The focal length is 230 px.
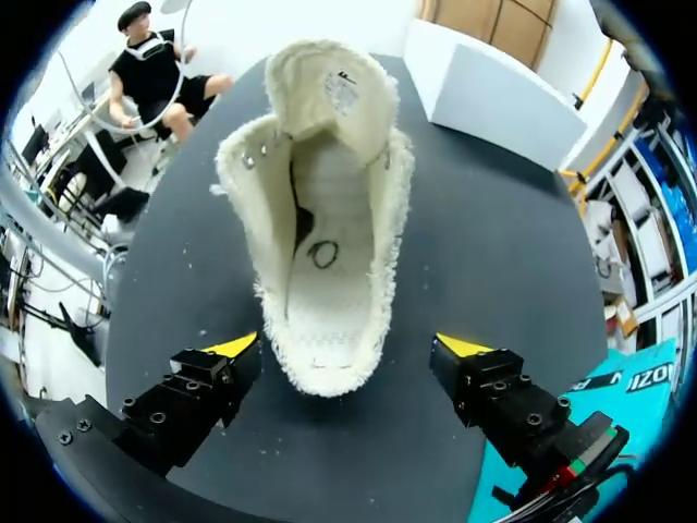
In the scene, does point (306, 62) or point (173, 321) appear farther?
point (173, 321)

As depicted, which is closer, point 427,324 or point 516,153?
point 427,324

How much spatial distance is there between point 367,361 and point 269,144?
14.0 cm

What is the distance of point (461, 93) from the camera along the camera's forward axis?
0.23m

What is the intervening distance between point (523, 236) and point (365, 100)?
9.20 inches

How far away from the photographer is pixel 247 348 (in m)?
0.09

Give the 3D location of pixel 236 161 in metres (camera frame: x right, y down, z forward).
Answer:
(-0.057, -0.050, 0.102)

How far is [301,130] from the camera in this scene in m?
0.14

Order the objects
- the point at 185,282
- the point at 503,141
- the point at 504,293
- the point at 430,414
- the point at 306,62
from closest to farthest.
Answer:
1. the point at 306,62
2. the point at 430,414
3. the point at 185,282
4. the point at 504,293
5. the point at 503,141

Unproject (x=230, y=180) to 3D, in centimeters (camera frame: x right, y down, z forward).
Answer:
(-5.7, -3.8, 9.7)

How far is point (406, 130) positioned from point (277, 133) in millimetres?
208

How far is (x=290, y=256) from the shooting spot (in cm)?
16.4

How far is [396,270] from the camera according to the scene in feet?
0.60

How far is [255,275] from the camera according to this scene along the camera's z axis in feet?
0.57

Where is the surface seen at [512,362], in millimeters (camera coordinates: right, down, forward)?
(62, 39, 64)

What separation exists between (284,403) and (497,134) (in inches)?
17.21

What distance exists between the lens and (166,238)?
178 millimetres

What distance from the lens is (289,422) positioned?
13.0cm

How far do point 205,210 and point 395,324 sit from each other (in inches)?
8.02

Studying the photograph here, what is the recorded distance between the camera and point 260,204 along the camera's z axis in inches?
4.72

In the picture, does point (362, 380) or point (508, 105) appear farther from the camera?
point (508, 105)

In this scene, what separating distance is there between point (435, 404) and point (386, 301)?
0.338 ft

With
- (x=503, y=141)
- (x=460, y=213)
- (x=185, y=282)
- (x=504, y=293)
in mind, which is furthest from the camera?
(x=503, y=141)
